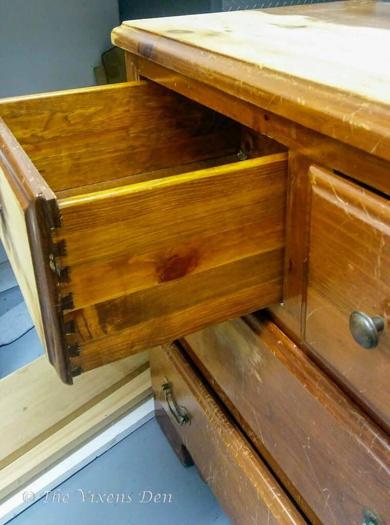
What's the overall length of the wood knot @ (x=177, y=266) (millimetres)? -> Around 44 mm, longest side.
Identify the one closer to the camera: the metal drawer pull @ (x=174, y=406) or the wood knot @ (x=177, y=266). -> The wood knot is closest.
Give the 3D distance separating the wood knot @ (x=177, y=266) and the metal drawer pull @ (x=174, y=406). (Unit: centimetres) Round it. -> Roughly 49 cm in a straight line.
